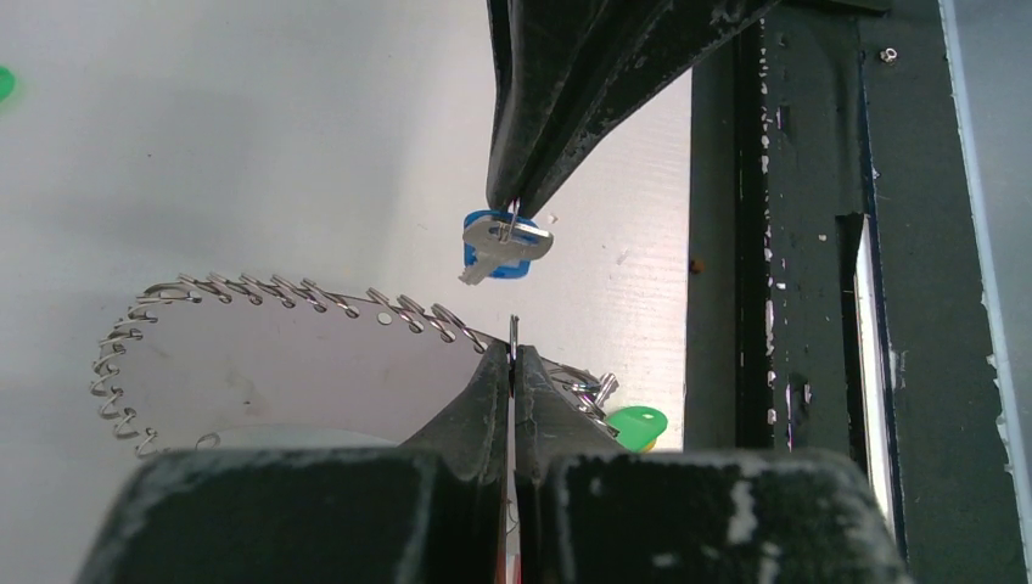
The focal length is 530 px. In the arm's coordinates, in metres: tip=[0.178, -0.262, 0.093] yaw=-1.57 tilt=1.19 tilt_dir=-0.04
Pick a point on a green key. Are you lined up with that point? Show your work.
Green key: at (639, 420)
Spot straight below the gripper: (494, 393)
Error right in the image ≈ 0.062 m
Error up in the image ≈ -0.012 m
Image right, in the arm's axes = (cos(yaw), sin(yaw)) = (cos(-1.57), sin(-1.57)) = (0.001, -1.000)
Image up, in the arm's axes = (-sin(yaw), cos(yaw)) = (1.000, 0.001)
Move = error right × image right + error up × image up = 0.062 × (0.001, -1.000) + (-0.012) × (1.000, 0.001) = (-0.012, -0.062) m
Target = tip + move = (0.178, -0.262) + (-0.012, -0.062) = (0.166, -0.324) m
Distance to move = √((-0.012)² + (-0.062)²) = 0.063 m
Lined up (within 0.02 m)? 0.063 ≥ 0.02, so no
